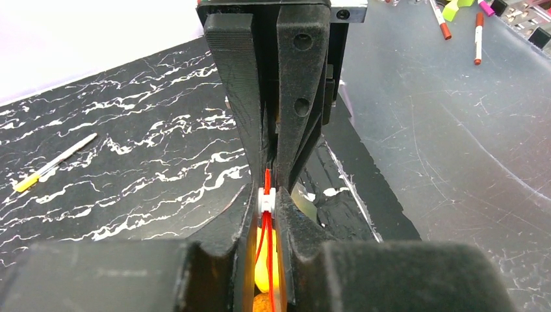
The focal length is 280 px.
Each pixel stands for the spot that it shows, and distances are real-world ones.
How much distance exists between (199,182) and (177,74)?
0.272 meters

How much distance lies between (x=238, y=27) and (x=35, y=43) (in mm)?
700

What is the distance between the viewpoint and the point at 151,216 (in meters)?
0.445

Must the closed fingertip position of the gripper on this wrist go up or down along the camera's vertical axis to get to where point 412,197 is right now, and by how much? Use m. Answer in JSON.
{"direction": "down", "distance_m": 0.038}

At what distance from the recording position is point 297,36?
0.382ft

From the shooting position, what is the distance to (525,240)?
361mm

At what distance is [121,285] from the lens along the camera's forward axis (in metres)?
0.031

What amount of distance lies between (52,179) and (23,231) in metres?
0.095

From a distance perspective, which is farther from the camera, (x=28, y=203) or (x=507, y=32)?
(x=507, y=32)

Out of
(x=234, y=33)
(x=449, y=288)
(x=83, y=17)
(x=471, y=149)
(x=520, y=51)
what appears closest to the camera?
(x=449, y=288)

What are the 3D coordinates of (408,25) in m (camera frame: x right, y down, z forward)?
(0.290, -0.280, 0.585)

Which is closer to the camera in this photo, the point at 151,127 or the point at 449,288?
the point at 449,288

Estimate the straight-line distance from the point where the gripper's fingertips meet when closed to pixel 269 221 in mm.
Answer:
15

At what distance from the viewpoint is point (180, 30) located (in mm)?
655

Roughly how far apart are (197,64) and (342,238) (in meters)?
0.462

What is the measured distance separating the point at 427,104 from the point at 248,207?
0.479 metres

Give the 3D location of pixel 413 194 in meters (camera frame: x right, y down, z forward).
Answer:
(0.209, 0.053, 0.408)

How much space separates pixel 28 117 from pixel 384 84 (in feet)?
2.404

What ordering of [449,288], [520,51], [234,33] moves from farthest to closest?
[520,51]
[234,33]
[449,288]

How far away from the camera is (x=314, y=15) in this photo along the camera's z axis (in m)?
0.114

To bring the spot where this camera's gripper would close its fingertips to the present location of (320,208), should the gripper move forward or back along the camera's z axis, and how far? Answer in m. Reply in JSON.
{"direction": "forward", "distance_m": 0.270}

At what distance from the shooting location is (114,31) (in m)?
0.616

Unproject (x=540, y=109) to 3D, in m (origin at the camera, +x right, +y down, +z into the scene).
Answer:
(0.440, -0.080, 0.452)

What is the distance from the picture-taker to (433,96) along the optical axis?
19.26 inches

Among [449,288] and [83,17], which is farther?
[83,17]

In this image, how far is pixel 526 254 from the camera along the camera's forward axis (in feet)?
1.157

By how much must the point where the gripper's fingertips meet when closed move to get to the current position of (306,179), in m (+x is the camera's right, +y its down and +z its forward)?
(0.059, 0.013, 0.295)
